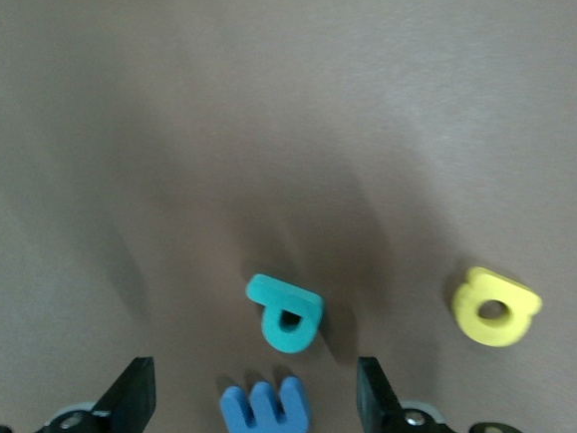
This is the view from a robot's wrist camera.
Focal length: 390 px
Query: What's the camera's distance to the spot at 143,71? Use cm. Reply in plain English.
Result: Its depth is about 15.5cm.
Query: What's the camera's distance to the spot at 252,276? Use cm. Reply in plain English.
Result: Its depth is about 16.0cm.
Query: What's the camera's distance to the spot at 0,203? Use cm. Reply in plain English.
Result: Its depth is about 17.6cm.
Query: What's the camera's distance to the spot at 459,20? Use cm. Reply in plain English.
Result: Its depth is about 13.2cm.
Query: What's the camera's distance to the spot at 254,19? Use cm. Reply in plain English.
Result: Its depth is about 14.4cm.
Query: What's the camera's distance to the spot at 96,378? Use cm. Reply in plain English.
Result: Its depth is about 18.3cm.
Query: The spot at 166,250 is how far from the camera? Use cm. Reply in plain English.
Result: Depth: 16.5cm.
